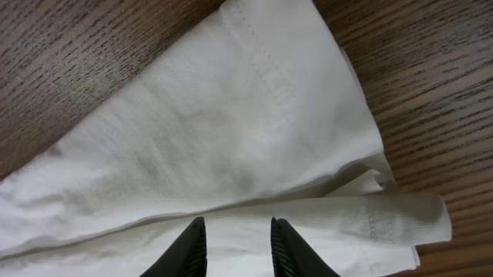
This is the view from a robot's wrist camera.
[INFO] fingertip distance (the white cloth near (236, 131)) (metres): 0.042
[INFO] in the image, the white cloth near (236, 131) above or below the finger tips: above
